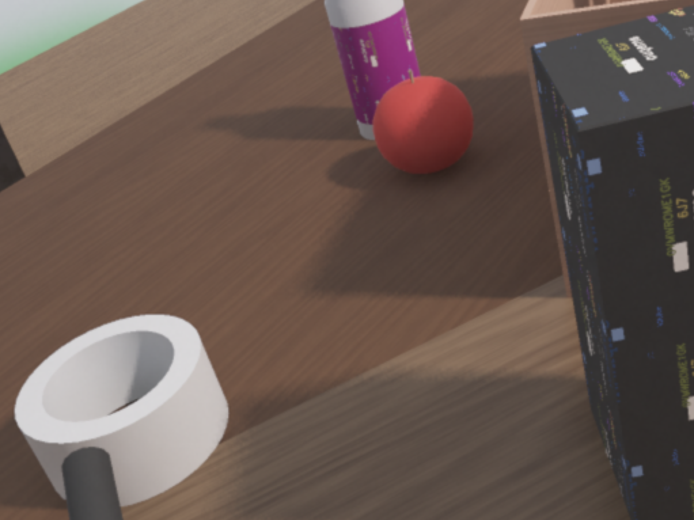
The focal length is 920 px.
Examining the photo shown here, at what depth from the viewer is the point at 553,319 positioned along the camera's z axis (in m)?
0.526

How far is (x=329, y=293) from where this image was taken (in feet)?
2.005

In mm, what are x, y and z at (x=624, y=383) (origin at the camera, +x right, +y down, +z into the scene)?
(103, 46, 344)

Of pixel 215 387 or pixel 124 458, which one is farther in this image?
pixel 215 387

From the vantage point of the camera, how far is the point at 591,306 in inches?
14.17

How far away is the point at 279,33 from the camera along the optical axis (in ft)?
3.751

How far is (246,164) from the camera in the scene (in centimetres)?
82.5

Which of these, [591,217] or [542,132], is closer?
[591,217]

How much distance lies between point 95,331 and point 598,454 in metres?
0.294

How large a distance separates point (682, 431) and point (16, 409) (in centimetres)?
34.1

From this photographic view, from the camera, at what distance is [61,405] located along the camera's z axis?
0.527m

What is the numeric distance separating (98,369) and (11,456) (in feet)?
0.244

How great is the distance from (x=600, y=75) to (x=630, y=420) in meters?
0.131

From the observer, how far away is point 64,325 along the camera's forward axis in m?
0.667

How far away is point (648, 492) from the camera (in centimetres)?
37.3

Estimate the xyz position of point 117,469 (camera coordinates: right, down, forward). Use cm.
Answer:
(-11.7, 10.7, 47.4)
